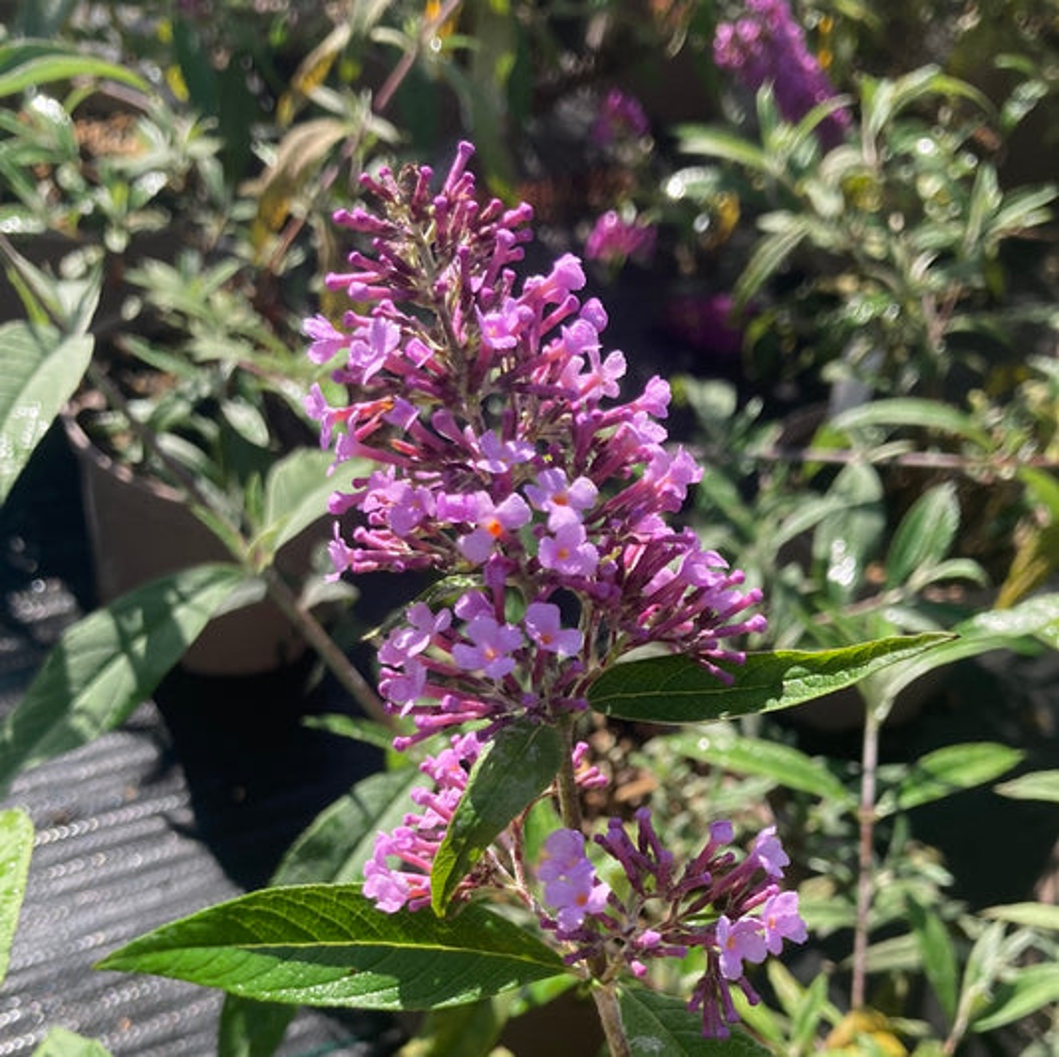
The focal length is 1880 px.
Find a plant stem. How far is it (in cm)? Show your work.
Pixel: (867, 857)
Endpoints: (859, 1008), (871, 702)
Size in pixels = √((871 - 859)² + (1008 - 702)²) = 306 px
Physical size ≈ 8.0 cm
Distance = focal length · physical size / size in pixels = 1880 · 8.0 / 306 = 49.2 cm
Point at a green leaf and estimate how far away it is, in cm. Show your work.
Pixel: (340, 952)
Endpoints: (110, 956), (559, 960)
Size in pixels = √((559 - 110)² + (960 - 956)²) = 449 px
Physical size ≈ 8.1 cm
Distance = focal length · physical size / size in pixels = 1880 · 8.1 / 449 = 33.9 cm
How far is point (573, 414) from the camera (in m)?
0.34
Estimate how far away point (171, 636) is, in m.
0.45
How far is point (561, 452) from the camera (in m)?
0.34
